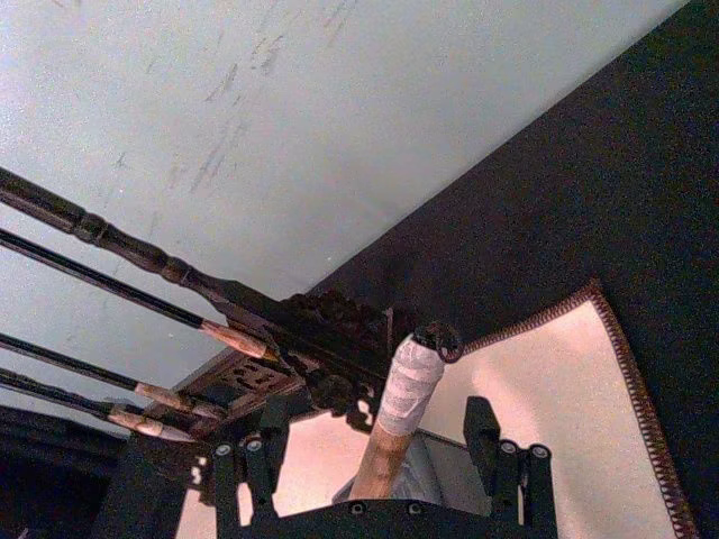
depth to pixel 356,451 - 11.8in
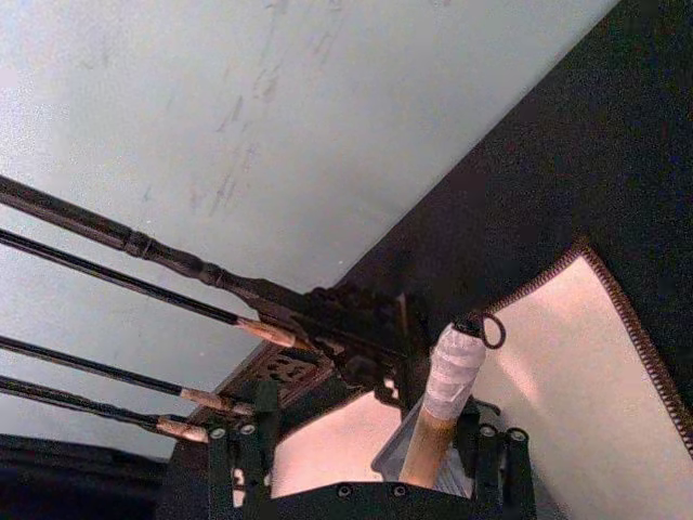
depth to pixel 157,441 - 36.6in
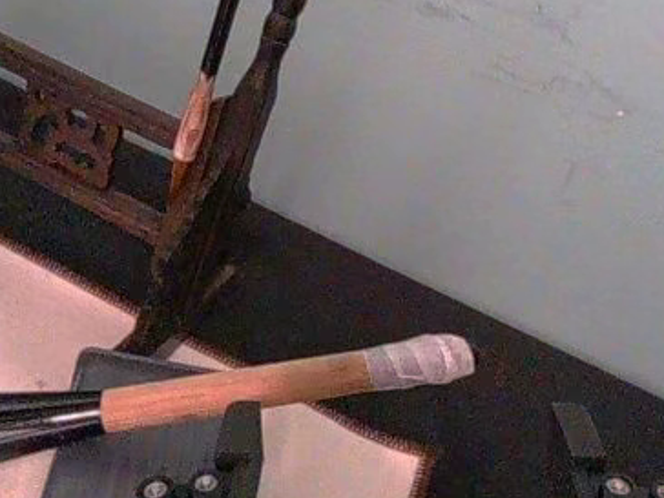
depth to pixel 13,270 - 14.0in
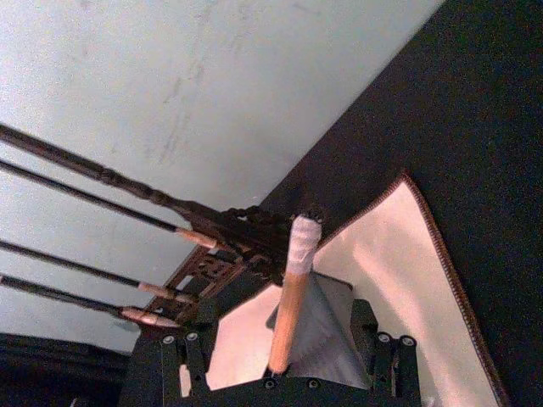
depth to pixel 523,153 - 7.7in
